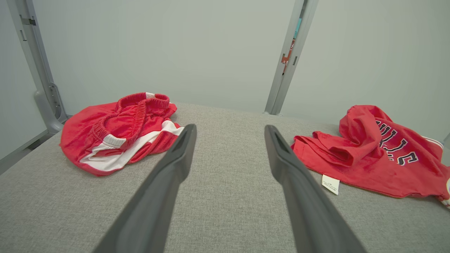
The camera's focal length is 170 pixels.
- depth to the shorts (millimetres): 248
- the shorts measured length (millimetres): 193
